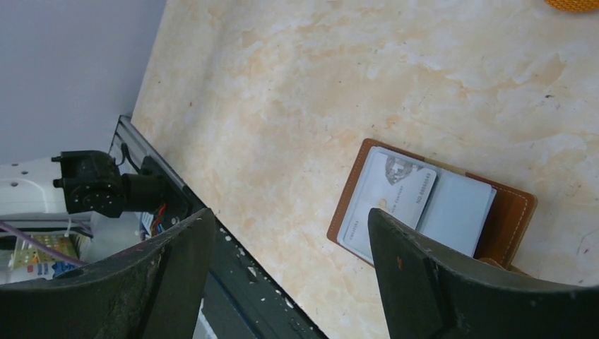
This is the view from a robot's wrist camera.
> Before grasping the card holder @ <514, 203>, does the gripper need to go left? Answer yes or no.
No
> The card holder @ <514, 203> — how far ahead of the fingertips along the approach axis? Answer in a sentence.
In the pointing direction, the distance still to close between the jaws and the card holder @ <514, 203> is 3.4 centimeters.
